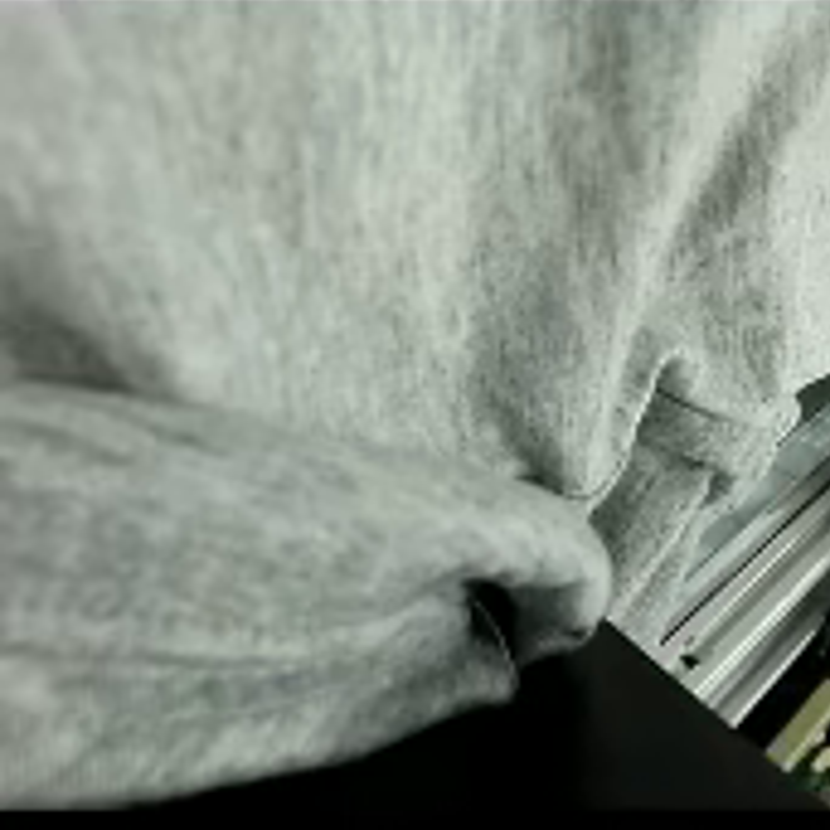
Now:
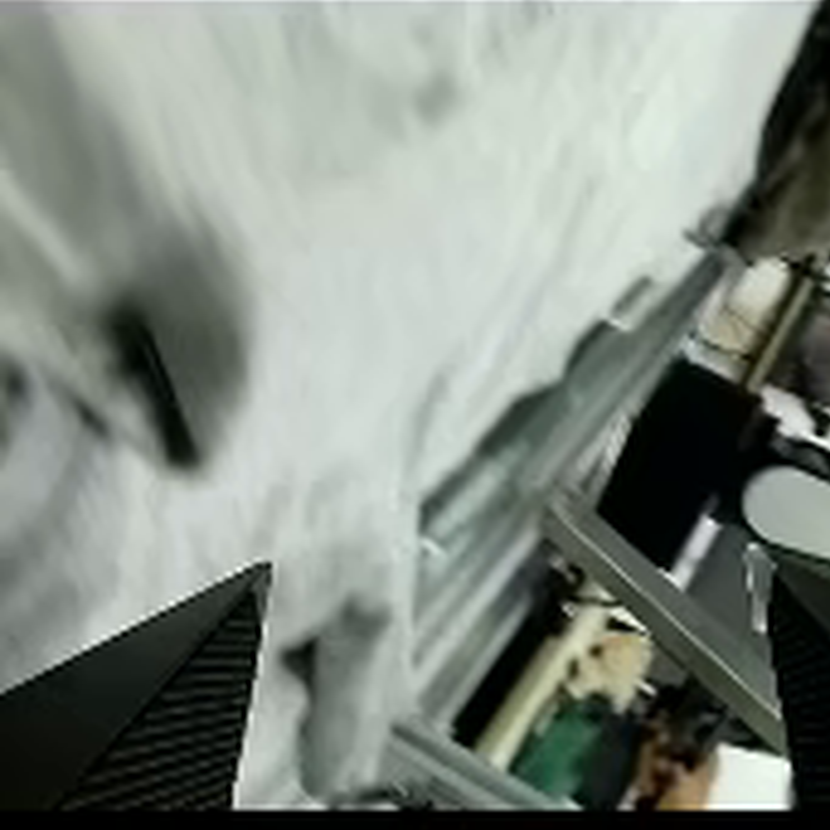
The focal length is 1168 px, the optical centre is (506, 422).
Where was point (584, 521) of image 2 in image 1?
out of view
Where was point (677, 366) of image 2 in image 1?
out of view
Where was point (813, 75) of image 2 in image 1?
out of view
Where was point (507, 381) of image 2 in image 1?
out of view
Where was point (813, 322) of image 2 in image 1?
out of view
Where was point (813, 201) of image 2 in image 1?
out of view
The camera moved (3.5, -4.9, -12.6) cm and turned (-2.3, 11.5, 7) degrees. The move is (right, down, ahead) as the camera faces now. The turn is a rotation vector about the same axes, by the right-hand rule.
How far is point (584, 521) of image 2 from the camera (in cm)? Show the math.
Match in image 1: out of view, so can't triangulate
Depth by eye ≈ 63.5 cm
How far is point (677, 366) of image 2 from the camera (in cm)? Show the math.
Match in image 1: out of view, so can't triangulate
Depth by eye ≈ 78.8 cm
